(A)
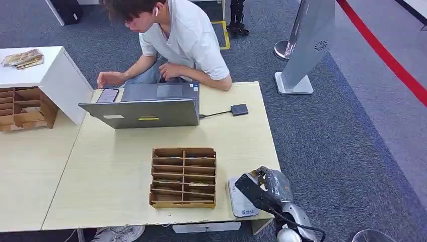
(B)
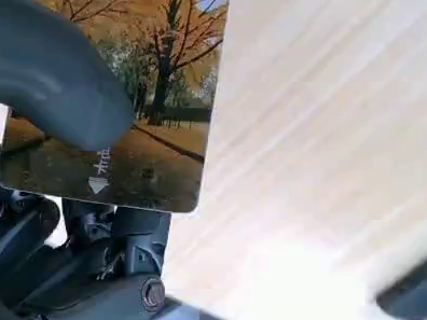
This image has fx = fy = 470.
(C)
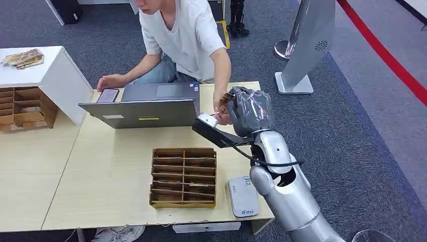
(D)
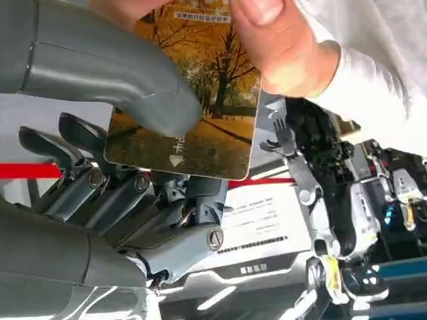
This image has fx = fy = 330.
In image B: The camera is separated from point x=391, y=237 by 34.2cm.
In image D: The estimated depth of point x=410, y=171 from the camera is 358.0cm.
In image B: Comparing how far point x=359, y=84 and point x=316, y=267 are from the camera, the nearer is point x=359, y=84.
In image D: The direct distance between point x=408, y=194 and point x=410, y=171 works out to 26.0cm.
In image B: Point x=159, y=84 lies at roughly 11.8cm from the camera.
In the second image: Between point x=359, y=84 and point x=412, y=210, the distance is 12.3cm.
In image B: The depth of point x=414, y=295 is 37.0cm.
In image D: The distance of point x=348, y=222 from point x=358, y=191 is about 22.7cm.
